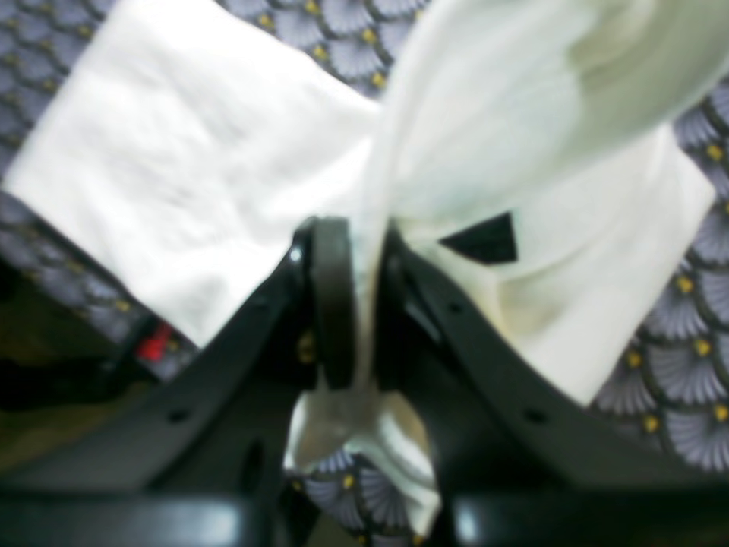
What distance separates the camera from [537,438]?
5.4cm

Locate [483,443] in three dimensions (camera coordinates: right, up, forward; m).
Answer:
(0.018, -0.026, 0.064)

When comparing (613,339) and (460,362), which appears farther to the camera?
(613,339)

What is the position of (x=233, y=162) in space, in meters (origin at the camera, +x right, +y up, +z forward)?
(-0.068, 0.057, 0.216)

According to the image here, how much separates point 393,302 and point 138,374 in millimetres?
180

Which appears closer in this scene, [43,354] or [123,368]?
[123,368]

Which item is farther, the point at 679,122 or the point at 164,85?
the point at 164,85

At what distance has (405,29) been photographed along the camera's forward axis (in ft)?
0.696

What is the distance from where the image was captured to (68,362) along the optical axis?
3.549ft

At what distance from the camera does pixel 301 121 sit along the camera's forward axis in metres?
0.212

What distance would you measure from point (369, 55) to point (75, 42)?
0.178 metres

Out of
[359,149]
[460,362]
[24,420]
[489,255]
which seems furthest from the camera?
[24,420]

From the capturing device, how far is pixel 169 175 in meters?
0.221

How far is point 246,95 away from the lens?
0.218 meters

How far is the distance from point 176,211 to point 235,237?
1.43 inches

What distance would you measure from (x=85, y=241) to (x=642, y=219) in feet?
0.893

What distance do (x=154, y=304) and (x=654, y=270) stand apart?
23.5cm

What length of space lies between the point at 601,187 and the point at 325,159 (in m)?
0.123

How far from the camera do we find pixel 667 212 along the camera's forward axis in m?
0.175

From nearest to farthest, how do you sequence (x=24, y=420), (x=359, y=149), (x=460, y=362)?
(x=460, y=362), (x=359, y=149), (x=24, y=420)

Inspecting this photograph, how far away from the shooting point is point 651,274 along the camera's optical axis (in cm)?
17.6

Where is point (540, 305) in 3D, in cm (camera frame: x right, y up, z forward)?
(7.1, -1.3, 16.8)

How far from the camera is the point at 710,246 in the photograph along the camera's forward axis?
18.5 cm
